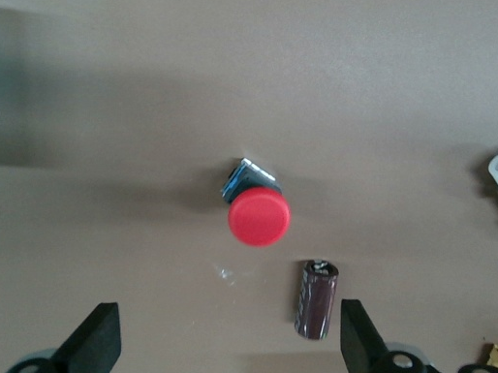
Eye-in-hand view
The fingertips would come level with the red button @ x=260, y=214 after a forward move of 7 cm.
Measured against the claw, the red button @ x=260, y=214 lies right.
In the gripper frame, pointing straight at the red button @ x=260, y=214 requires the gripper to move up.
